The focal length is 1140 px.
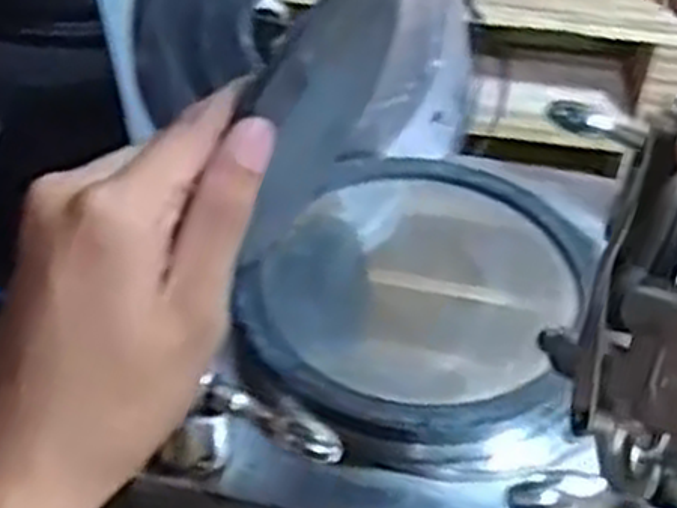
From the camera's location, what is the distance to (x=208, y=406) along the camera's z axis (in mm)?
400

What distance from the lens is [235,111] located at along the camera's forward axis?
14.50 inches

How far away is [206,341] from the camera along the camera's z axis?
35.8 cm

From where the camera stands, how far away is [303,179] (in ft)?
1.53

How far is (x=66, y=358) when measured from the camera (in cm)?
33.8

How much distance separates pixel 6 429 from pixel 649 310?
19.2 centimetres

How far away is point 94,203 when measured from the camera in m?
0.34

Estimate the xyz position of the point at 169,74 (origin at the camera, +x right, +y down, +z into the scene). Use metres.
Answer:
(-0.070, -0.074, 0.465)

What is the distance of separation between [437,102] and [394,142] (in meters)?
0.03

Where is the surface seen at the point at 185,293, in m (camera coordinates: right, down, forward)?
(-0.048, 0.012, 0.356)

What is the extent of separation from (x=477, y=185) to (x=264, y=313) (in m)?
0.12

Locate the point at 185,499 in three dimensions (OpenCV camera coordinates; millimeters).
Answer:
(-57, 92, 426)

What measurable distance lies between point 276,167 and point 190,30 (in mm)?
79

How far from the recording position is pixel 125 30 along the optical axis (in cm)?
44.9

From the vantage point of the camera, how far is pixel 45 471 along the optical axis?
1.112ft

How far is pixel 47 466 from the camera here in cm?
33.9
